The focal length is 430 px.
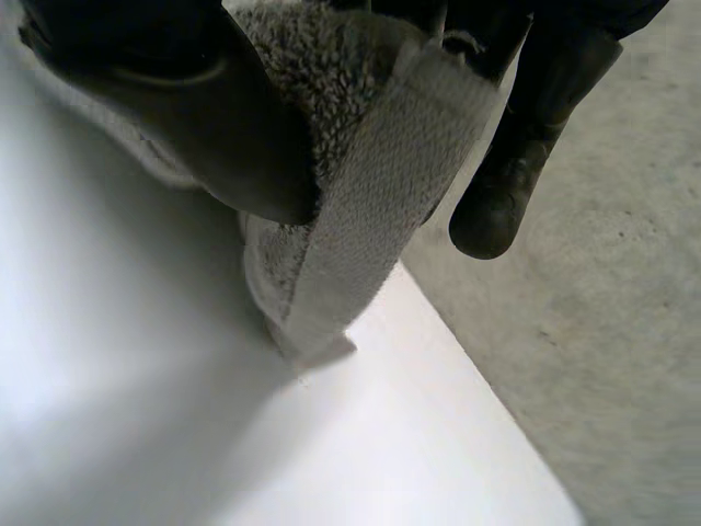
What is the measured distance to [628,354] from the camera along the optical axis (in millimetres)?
548

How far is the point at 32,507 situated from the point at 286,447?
153 mm

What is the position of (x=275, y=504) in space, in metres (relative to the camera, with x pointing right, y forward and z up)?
(-0.045, 0.274, -0.157)

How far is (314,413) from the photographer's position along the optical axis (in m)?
0.35

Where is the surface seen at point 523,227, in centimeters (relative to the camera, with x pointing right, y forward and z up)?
(24.4, 59.7, 4.4)

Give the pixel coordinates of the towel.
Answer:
(362,186)

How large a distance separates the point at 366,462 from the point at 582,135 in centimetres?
47.6

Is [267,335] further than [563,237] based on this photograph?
No

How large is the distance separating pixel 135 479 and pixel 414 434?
0.27m

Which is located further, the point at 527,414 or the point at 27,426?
the point at 527,414

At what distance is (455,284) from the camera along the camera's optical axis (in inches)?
25.70

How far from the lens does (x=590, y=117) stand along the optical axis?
1.778 ft

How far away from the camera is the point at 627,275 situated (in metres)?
0.54

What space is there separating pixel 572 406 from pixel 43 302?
0.62m

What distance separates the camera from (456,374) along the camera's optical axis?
1.897 feet

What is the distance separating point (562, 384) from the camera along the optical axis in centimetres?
59.0

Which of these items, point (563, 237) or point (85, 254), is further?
point (563, 237)

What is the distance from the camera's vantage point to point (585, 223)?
0.56 metres
